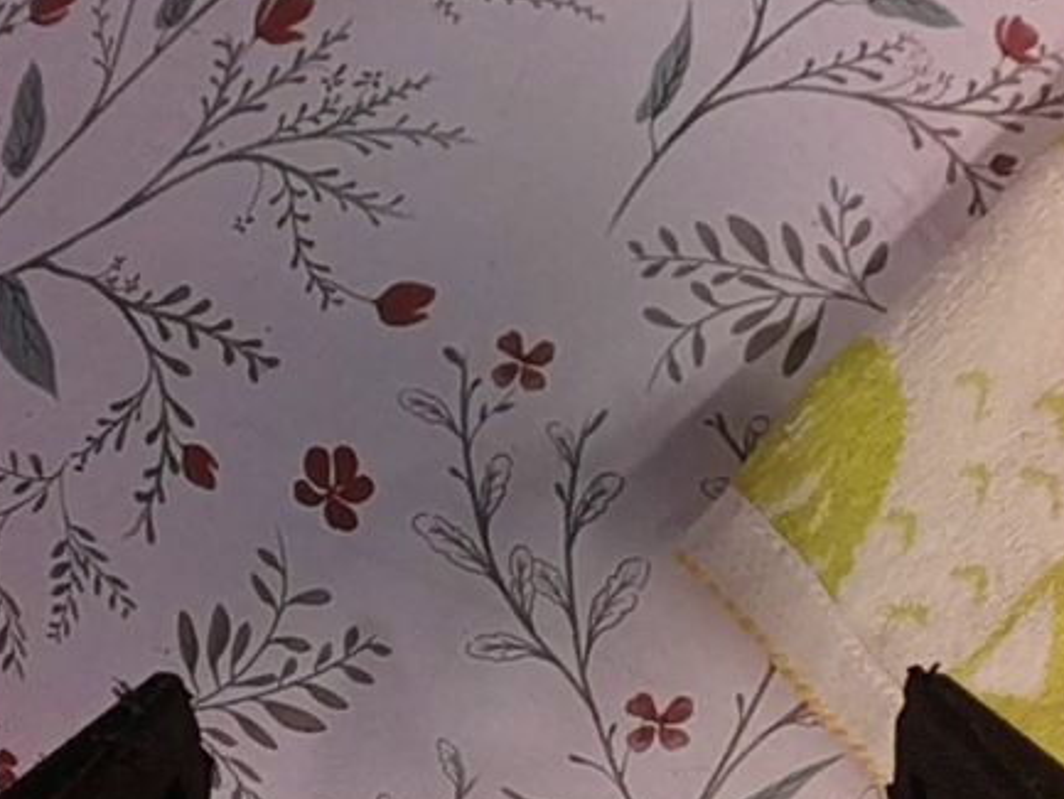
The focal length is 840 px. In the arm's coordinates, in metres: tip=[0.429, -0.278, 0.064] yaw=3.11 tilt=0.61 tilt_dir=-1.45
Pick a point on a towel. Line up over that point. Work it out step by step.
Towel: pixel (1057, 490)
Going straight down, the gripper lands at: (582, 625)
Offset right in the image ≈ 0.093 m
Offset up in the image ≈ 0.023 m
Image right, in the arm's axes = (cos(yaw), sin(yaw)) = (cos(3.11), sin(3.11)) = (-1.000, 0.032)
Image up, in the arm's axes = (-sin(yaw), cos(yaw)) = (-0.032, -1.000)
Move = offset right × image right + offset up × image up = 0.093 × (-1.000, 0.032) + 0.023 × (-0.032, -1.000) = (-0.094, -0.020) m
Goal = tip + move = (0.429, -0.278) + (-0.094, -0.020) = (0.335, -0.298) m
Length of the move = √((-0.094)² + (-0.020)²) = 0.096 m
Lined up before the move (within 0.02 m)? 0.096 ≥ 0.02, so no
